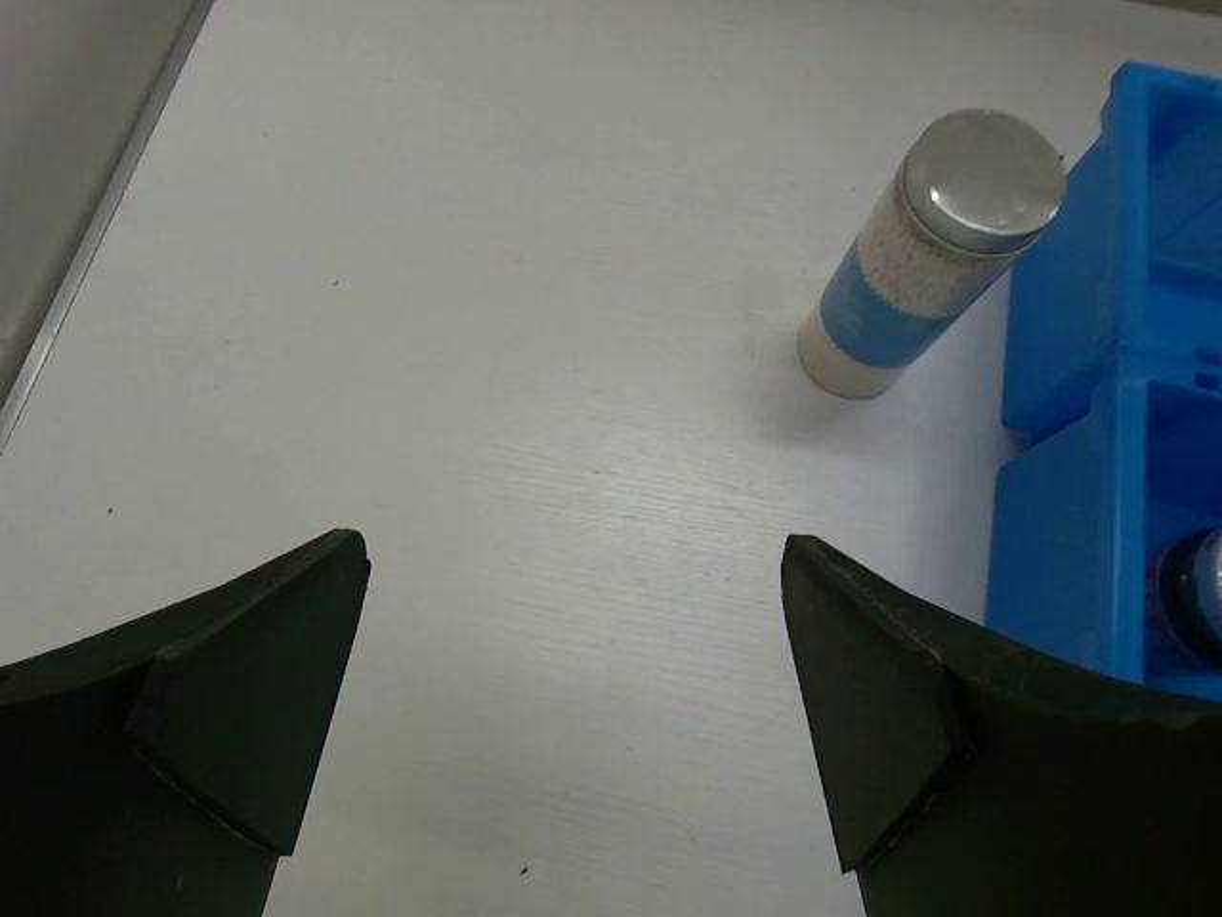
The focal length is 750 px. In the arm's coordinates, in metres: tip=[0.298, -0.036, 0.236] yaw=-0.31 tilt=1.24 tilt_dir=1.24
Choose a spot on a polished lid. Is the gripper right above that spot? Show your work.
Polished lid: at (982, 172)
Spot straight below the gripper: (554, 660)
Error right in the picture ≈ 0.151 m
Error up in the picture ≈ 0.161 m
Picture right, in the arm's axes = (cos(yaw), sin(yaw)) = (cos(-0.31), sin(-0.31)) = (0.952, -0.305)
Picture up, in the arm's axes = (-sin(yaw), cos(yaw)) = (0.305, 0.952)
Move = error right × picture right + error up × picture up = 0.151 × (0.952, -0.305) + 0.161 × (0.305, 0.952) = (0.193, 0.107) m
Target = tip + move = (0.298, -0.036) + (0.193, 0.107) = (0.491, 0.071) m
Distance to move = √(0.193² + 0.107²) = 0.221 m
Lined up (within 0.02 m)? 0.221 ≥ 0.02, so no
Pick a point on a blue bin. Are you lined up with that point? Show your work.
Blue bin: at (1114, 342)
Spot straight below the gripper: (554, 660)
Error right in the picture ≈ 0.222 m
Error up in the picture ≈ 0.116 m
Picture right, in the arm's axes = (cos(yaw), sin(yaw)) = (cos(-0.31), sin(-0.31)) = (0.952, -0.305)
Picture up, in the arm's axes = (-sin(yaw), cos(yaw)) = (0.305, 0.952)
Move = error right × picture right + error up × picture up = 0.222 × (0.952, -0.305) + 0.116 × (0.305, 0.952) = (0.247, 0.043) m
Target = tip + move = (0.298, -0.036) + (0.247, 0.043) = (0.545, 0.007) m
Distance to move = √(0.247² + 0.043²) = 0.251 m
Lined up (within 0.02 m)? 0.251 ≥ 0.02, so no
